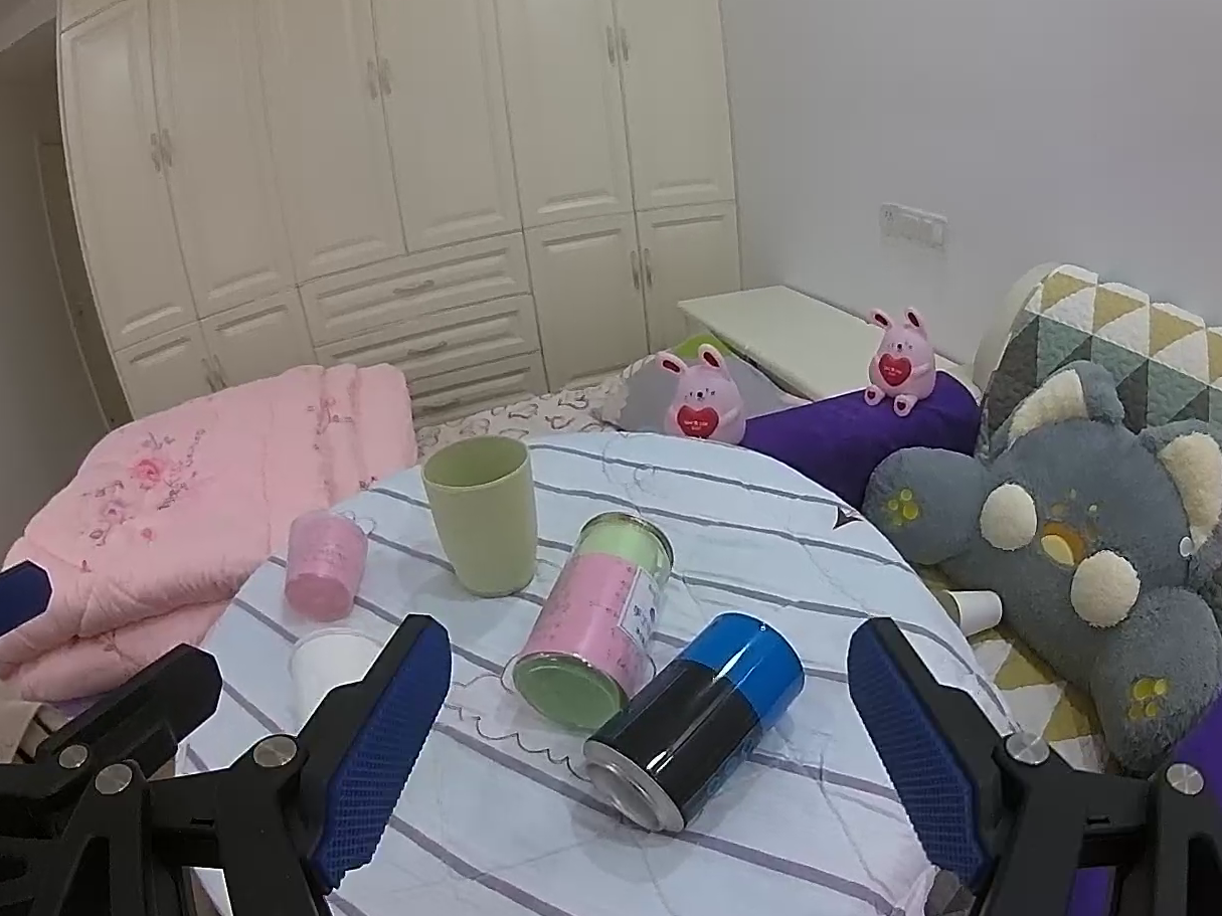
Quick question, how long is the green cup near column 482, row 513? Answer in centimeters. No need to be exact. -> 12 cm
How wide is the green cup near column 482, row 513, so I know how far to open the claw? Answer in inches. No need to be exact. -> 3 in
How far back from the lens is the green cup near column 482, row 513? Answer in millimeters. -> 406 mm
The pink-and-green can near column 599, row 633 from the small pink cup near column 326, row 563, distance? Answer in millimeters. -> 235 mm
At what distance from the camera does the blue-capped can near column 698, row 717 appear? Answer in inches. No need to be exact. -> 11 in
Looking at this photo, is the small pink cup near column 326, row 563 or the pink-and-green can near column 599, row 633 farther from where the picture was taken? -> The small pink cup
